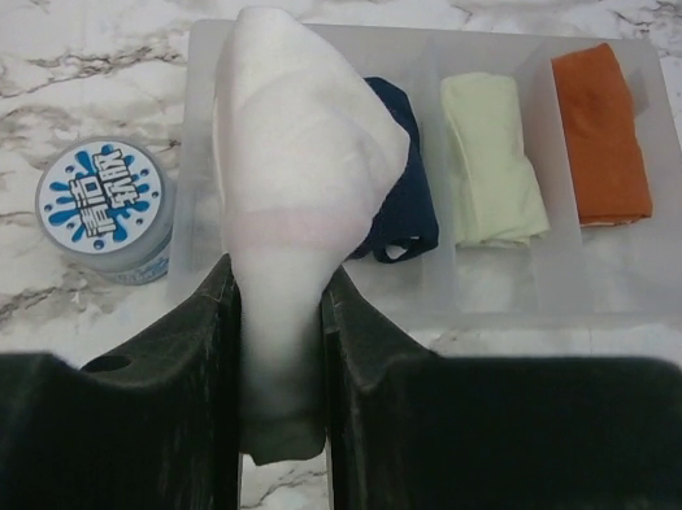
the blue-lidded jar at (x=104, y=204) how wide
6.5cm
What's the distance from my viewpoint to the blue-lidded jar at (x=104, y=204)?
24.6cm
